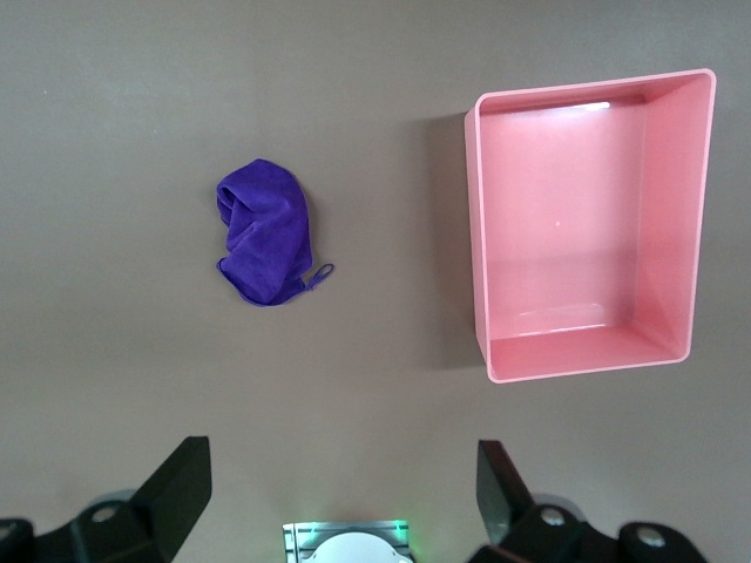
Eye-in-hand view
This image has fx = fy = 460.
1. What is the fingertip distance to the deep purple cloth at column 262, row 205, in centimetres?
40.3
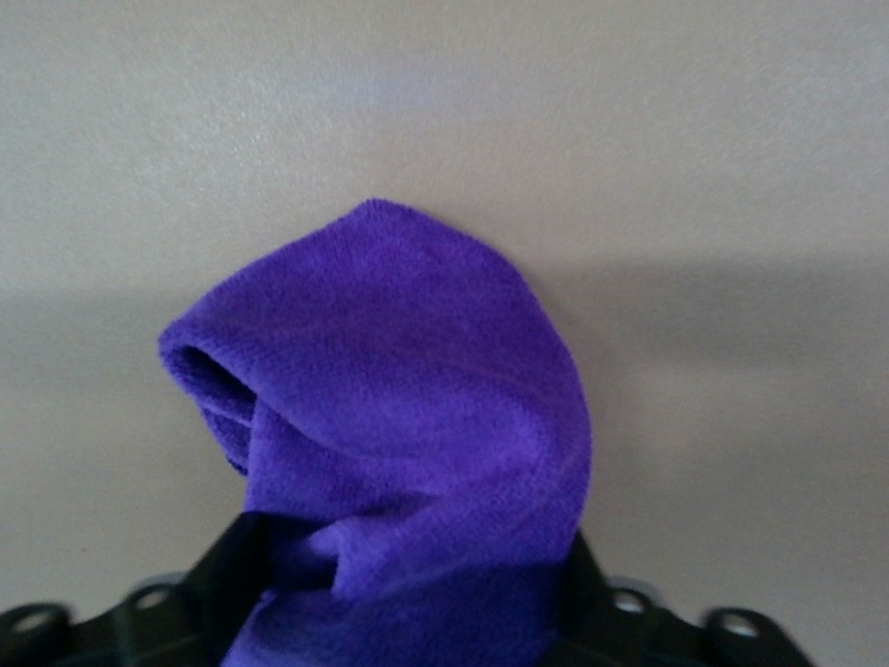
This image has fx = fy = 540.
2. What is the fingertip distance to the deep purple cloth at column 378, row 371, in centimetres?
7.2
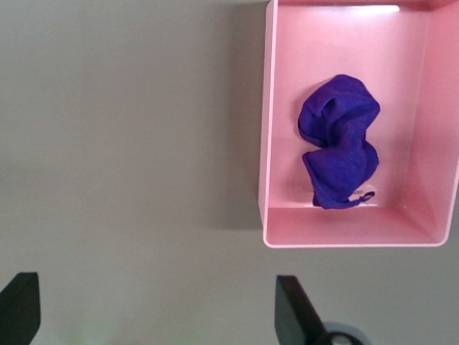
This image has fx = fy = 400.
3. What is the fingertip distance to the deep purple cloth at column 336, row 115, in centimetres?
43.2
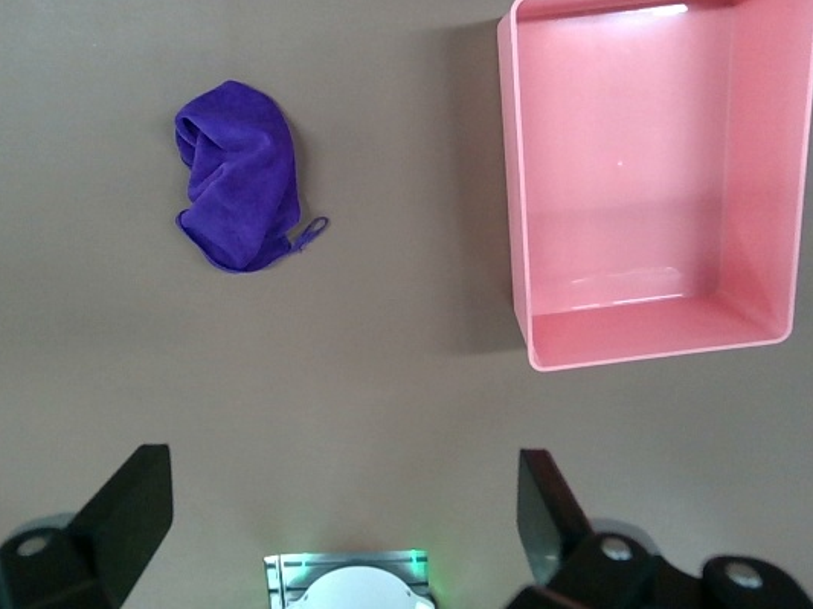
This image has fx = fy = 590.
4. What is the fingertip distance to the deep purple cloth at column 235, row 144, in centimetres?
40.4
